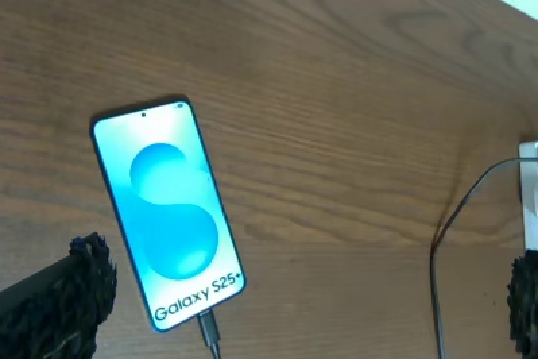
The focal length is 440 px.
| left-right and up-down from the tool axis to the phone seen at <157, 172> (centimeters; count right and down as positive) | -11, 10 |
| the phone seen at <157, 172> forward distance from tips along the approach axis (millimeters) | 200 |
